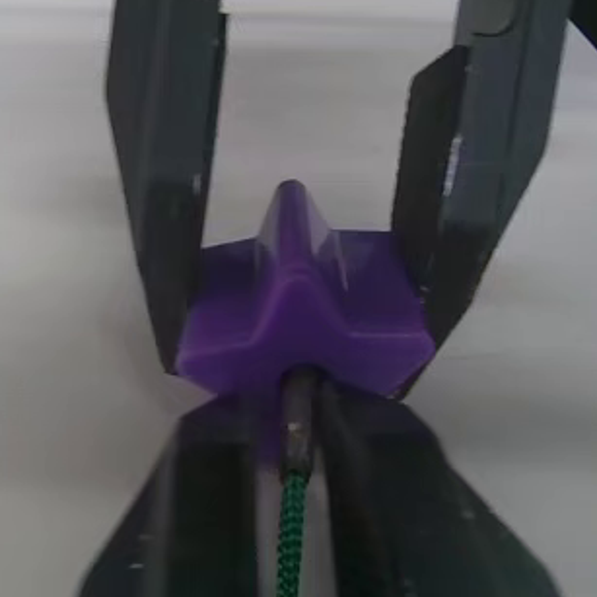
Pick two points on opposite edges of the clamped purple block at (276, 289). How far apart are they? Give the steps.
Actual size ≈ 2.9 cm
Edges: (198, 292), (408, 285)
Size in pixels = √((408 − 198)² + (292 − 285)²) = 210 px
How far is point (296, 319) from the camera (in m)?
0.096
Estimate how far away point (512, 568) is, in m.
0.067
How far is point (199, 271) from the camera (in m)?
0.107
